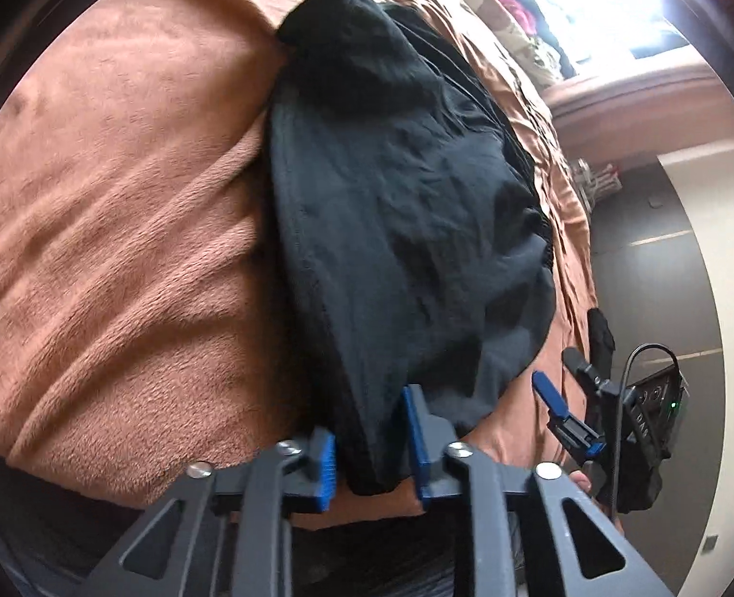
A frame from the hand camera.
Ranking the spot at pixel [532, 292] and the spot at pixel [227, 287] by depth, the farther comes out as the spot at pixel [532, 292].
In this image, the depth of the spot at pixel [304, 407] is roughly 4 inches.
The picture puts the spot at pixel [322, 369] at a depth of 4 inches.
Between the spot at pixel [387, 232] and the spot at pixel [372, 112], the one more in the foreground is the spot at pixel [387, 232].
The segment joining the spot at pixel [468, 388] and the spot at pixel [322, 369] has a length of 4 inches.
